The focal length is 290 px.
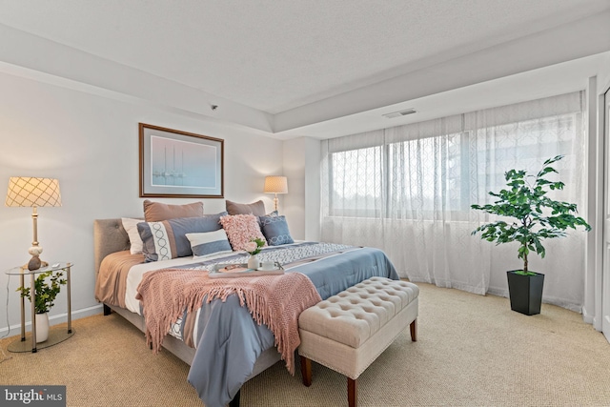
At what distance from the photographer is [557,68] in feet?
8.20

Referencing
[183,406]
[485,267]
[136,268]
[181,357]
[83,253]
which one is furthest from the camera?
[485,267]

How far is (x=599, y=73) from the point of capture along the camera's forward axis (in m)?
2.54

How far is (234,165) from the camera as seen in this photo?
450 centimetres

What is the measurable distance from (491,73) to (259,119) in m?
3.02

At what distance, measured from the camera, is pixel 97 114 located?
10.2ft

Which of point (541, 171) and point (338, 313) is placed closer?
point (338, 313)

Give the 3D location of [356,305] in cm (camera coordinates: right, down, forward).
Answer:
(36, 70, 201)

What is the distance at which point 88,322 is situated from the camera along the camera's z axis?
2.88 meters

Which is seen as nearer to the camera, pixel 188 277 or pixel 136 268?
pixel 188 277

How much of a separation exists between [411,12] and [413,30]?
0.84ft

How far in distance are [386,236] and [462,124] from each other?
1925 millimetres

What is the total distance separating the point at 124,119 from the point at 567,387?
452cm

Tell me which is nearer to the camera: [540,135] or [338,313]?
[338,313]

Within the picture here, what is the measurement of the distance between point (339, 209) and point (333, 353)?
3596 millimetres

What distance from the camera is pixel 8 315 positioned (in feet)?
8.51

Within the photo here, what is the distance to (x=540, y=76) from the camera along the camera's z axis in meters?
2.67

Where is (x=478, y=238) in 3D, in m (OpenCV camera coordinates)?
(2.23, 0.45, 3.74)

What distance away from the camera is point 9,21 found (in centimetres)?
229

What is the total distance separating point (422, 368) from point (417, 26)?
8.63ft

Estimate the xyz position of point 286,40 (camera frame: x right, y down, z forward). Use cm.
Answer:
(-16, -143, 256)

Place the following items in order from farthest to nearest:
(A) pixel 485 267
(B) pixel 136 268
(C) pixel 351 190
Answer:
1. (C) pixel 351 190
2. (A) pixel 485 267
3. (B) pixel 136 268

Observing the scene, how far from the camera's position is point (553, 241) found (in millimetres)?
3287
